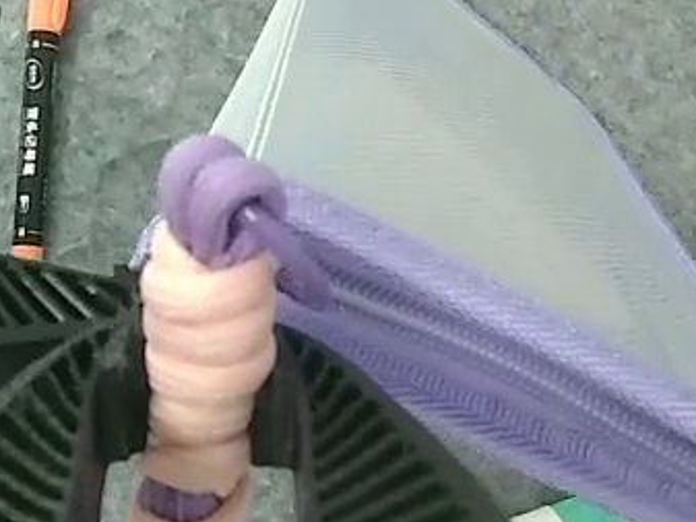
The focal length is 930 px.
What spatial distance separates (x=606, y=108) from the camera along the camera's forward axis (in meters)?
0.343

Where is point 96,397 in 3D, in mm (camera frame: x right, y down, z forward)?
(-29, 16, 108)

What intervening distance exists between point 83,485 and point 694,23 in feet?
1.047

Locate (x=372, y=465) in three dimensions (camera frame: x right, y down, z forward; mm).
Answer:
(3, 22, 102)

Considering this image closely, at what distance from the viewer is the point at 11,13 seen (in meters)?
0.316

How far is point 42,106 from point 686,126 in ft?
0.748

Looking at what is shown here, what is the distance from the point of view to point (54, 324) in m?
0.126

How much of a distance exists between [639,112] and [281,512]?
18.8 centimetres

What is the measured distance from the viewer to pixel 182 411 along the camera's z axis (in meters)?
0.109

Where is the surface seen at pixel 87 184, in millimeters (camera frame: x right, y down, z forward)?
(-89, -26, 310)

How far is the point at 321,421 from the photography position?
109 mm

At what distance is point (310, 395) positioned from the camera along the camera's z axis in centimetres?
11.2

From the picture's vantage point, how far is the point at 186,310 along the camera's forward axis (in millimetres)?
102

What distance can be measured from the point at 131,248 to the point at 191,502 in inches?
7.85

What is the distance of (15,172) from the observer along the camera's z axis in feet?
1.008

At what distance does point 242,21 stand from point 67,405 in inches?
9.70

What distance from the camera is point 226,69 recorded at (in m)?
0.325

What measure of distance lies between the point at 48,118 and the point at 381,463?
0.238 metres
